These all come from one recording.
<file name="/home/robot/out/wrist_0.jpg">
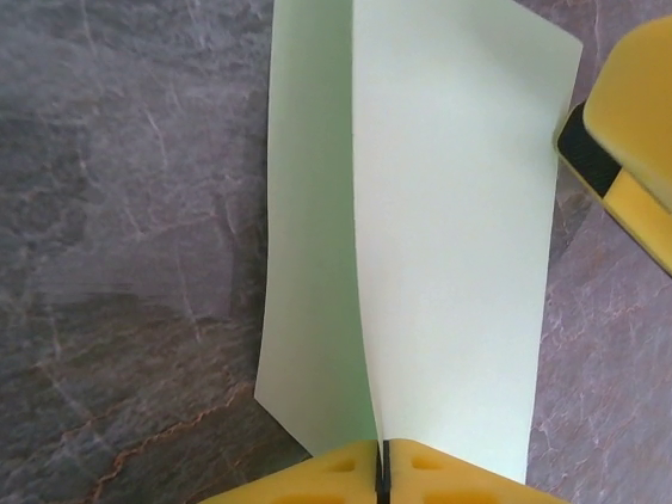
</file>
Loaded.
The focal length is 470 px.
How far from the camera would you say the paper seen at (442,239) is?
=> around 113 millimeters
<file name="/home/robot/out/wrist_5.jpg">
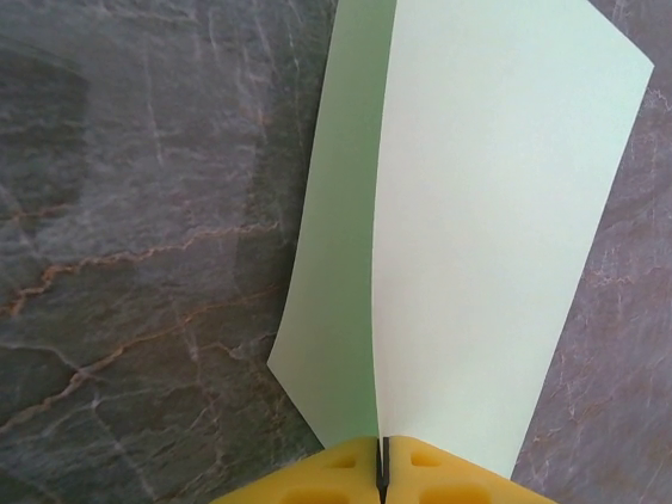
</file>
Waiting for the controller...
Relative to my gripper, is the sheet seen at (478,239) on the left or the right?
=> right
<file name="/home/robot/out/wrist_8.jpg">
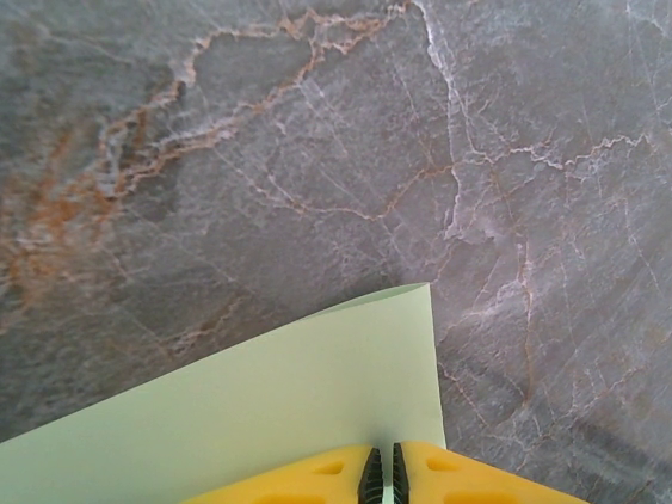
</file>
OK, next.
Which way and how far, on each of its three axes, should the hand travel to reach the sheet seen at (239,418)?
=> 23 millimeters to the left, 21 millimeters up, 12 millimeters back
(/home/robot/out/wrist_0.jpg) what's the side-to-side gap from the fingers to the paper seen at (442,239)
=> 14 millimeters to the right
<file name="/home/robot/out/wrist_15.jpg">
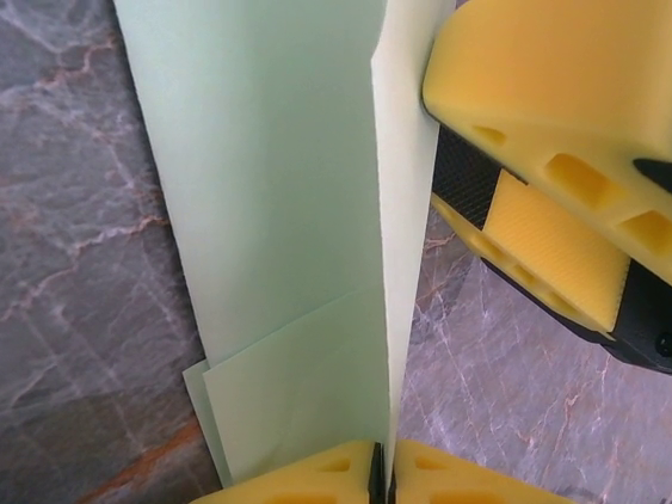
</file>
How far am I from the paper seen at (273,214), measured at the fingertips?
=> around 53 millimeters
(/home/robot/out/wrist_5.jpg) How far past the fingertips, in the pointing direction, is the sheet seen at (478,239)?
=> around 46 millimeters
